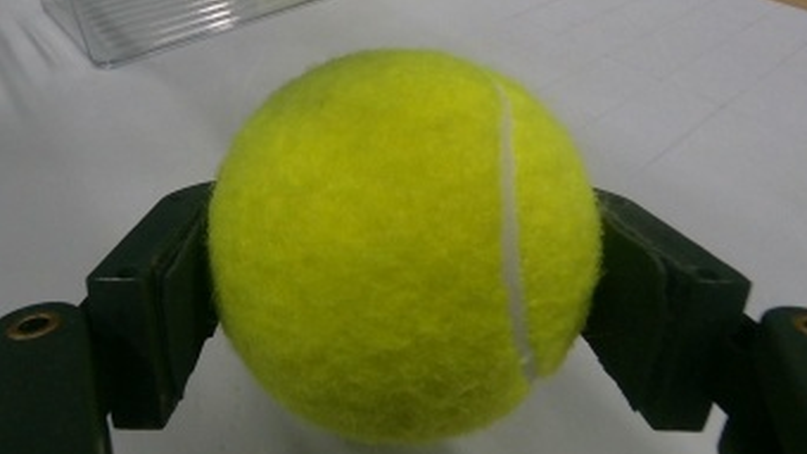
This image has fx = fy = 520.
Input: narrower than 3.5 centimetres, the tennis ball seen at [407, 222]? Write 1 for yes and 0 for no.
Output: 0
